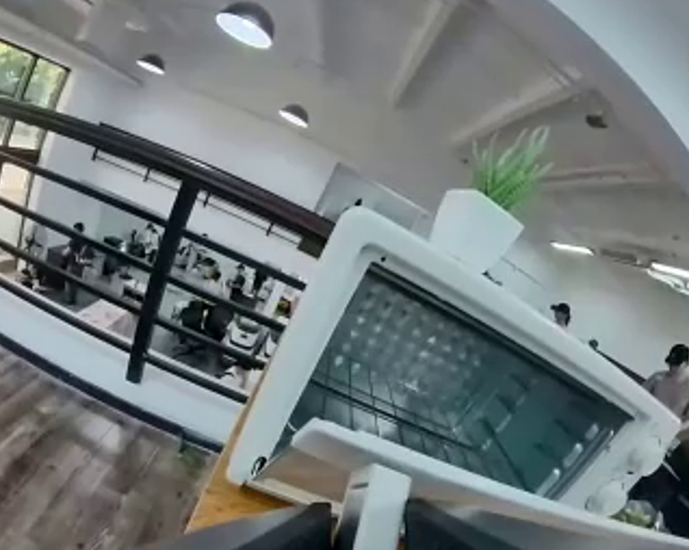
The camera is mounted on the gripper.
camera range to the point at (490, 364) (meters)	0.47
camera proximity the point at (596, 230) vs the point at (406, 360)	point at (406, 360)
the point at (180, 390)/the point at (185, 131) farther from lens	point at (185, 131)
